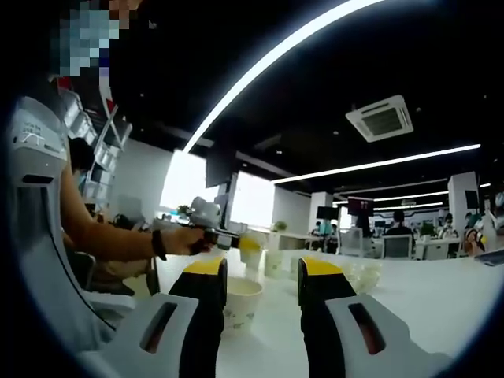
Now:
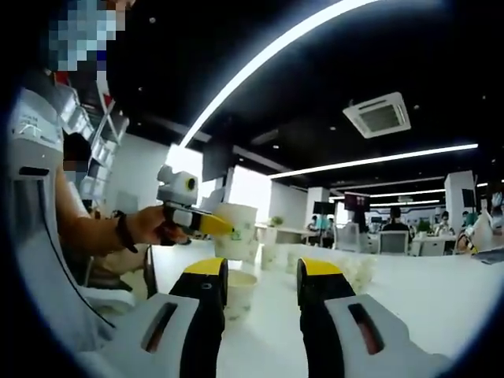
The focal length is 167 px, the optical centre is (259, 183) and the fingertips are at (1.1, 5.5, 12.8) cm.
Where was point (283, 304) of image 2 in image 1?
[287, 311]
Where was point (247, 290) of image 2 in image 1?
[251, 299]
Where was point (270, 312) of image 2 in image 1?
[274, 319]
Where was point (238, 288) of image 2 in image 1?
[242, 297]
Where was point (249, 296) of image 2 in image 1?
[253, 304]
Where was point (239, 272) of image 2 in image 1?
[242, 279]
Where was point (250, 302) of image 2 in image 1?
[254, 310]
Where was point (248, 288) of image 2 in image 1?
[252, 296]
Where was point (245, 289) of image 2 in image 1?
[249, 297]
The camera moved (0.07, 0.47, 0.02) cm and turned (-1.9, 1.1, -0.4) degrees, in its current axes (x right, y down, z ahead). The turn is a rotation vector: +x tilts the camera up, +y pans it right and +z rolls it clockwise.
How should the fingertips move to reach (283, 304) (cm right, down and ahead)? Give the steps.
In image 1: (287, 311)
Lens distortion: too large to triangulate
Depth by eye ≈ 28.1 cm
Right of the camera ≈ 5.1 cm
Down from the camera ≈ 25.4 cm
Offset = (right, down, depth) − fingertips = (5.1, 25.4, 28.1) − (1.1, 5.5, 12.8) = (4.0, 19.9, 15.3) cm
If I closed now, would that point be between the fingertips? no
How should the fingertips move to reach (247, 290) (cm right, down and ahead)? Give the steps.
In image 1: (251, 299)
Lens distortion: too large to triangulate
Depth by eye ≈ 18.1 cm
Right of the camera ≈ -1.5 cm
Down from the camera ≈ 13.7 cm
Offset = (right, down, depth) − fingertips = (-1.5, 13.7, 18.1) − (1.1, 5.5, 12.8) = (-2.6, 8.2, 5.3) cm
If I closed now, would that point be between the fingertips? no
